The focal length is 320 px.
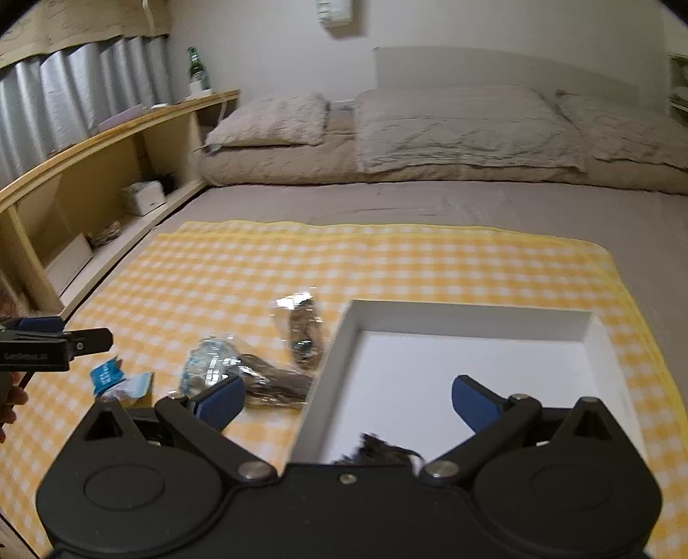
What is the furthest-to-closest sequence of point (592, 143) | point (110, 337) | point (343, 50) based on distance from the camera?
point (343, 50) > point (592, 143) > point (110, 337)

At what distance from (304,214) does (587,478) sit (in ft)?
2.453

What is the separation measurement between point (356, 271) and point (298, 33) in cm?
106.0

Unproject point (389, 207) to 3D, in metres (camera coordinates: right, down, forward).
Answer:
(0.087, -0.212, 0.715)

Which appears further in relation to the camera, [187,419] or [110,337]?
[110,337]

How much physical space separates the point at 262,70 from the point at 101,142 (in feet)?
2.571

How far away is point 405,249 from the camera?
563mm

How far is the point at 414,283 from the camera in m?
0.487

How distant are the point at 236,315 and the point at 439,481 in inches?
18.28

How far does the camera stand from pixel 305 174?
867 millimetres

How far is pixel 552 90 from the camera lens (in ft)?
2.872

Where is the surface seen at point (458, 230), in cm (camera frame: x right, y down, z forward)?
(20.6, -13.3, 58.9)

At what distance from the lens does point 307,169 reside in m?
0.865

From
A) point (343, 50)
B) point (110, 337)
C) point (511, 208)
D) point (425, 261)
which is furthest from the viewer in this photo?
point (343, 50)

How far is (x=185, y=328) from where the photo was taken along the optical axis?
447mm

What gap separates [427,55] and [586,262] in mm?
950

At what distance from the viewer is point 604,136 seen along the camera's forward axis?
2.278 feet

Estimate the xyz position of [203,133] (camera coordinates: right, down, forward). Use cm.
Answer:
(-51.0, -56.7, 90.5)

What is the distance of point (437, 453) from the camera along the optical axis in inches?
10.73

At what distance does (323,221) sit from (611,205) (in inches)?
31.11

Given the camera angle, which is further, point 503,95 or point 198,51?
point 198,51

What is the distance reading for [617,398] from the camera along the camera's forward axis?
0.238 meters

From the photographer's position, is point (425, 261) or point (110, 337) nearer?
point (110, 337)
